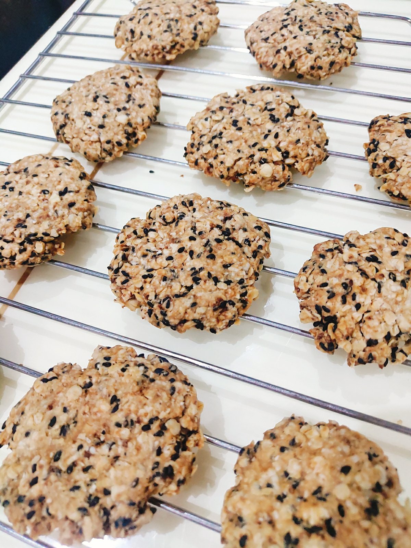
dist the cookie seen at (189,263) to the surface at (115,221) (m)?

I'd say 0.059 metres.

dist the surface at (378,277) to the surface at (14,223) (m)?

I'd say 0.149 metres.

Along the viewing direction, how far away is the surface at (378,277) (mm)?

It's roughly 212 millimetres from the lens.

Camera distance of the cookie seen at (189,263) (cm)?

The camera is 22.4 centimetres from the cookie seen at (189,263).

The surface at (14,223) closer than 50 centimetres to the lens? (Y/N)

Y

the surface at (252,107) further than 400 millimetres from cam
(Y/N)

N

